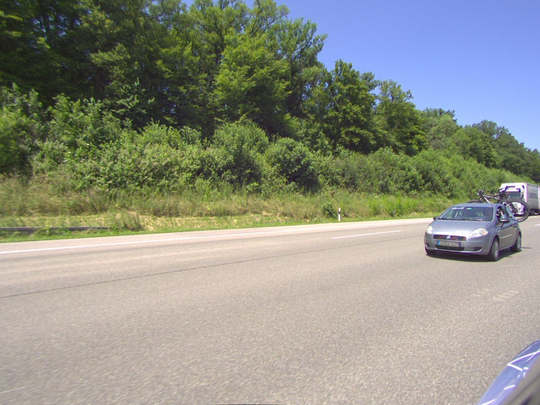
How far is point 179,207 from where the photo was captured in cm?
2074

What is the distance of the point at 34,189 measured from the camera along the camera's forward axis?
54.2 feet

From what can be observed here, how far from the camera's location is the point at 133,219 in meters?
17.3

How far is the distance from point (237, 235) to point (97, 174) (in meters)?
10.2

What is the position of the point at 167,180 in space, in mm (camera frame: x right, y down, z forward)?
(-6793, -1406, 21846)

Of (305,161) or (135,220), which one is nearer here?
(135,220)

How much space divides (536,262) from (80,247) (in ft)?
42.3

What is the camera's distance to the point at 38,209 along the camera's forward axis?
15834 millimetres

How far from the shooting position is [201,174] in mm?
24235

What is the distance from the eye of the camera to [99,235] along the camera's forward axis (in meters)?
14.5

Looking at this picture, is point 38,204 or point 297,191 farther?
point 297,191

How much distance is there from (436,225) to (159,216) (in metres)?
15.0

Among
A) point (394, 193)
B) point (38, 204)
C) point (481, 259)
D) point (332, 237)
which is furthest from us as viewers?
point (394, 193)

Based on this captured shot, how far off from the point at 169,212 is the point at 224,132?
9.46 metres

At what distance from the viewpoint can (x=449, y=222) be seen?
9.52 meters

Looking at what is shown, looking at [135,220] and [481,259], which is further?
[135,220]

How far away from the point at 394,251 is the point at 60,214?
616 inches

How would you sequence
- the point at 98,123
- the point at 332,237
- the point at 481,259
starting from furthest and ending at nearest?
the point at 98,123, the point at 332,237, the point at 481,259

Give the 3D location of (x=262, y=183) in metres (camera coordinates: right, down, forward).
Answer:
(-0.63, -1.57, 28.01)

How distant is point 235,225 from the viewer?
67.9ft

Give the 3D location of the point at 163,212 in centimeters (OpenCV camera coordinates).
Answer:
(-643, 56, 1980)

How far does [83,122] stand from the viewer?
20886 mm

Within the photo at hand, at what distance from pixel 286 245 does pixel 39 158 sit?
15663mm
